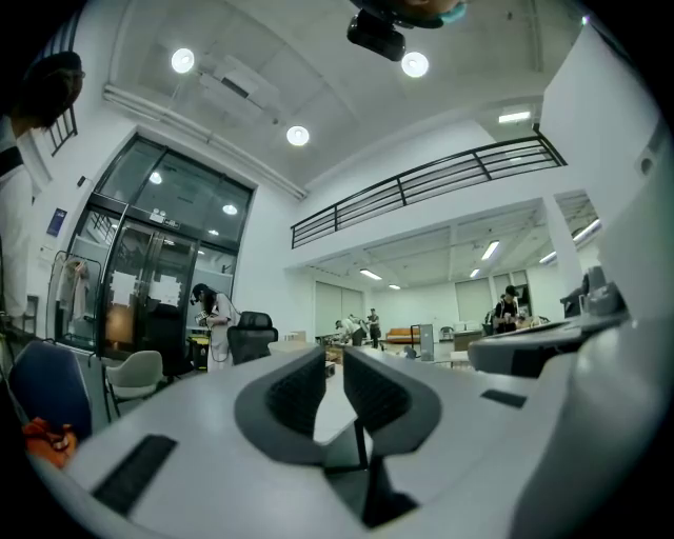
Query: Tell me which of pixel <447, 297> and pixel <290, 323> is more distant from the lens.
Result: pixel <447, 297>
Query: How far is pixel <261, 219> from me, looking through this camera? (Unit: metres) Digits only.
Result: 3.7
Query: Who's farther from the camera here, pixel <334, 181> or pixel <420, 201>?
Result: pixel <334, 181>
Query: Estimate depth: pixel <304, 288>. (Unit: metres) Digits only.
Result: 4.4
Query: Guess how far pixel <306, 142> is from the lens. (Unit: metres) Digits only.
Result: 3.4
